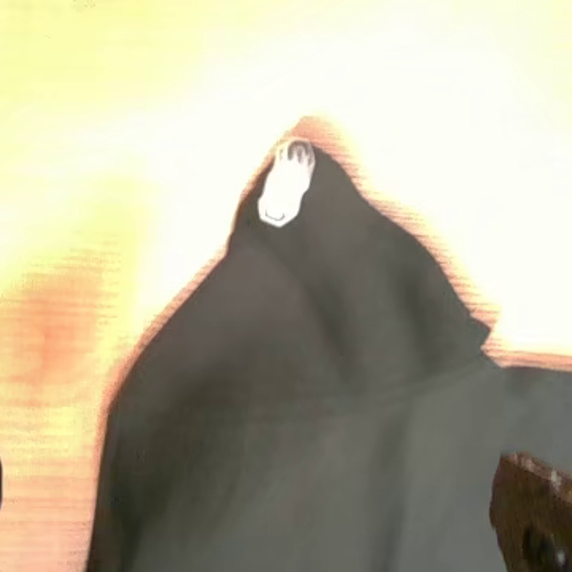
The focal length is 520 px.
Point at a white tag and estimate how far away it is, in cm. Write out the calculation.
Pixel: (288, 180)
Edge pixels: (274, 224), (301, 139)
Span in the image = √((301 − 274)² + (224 − 139)²) = 89 px
True span ≈ 4.6 cm
Distance = focal length × true span ÷ span in the image = 520 × 4.6 ÷ 89 = 26.9 cm
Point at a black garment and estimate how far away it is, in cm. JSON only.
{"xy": [320, 415], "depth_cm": 26.0}
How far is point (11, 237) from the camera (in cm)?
24.7
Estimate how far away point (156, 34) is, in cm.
25.7
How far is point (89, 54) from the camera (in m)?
0.253
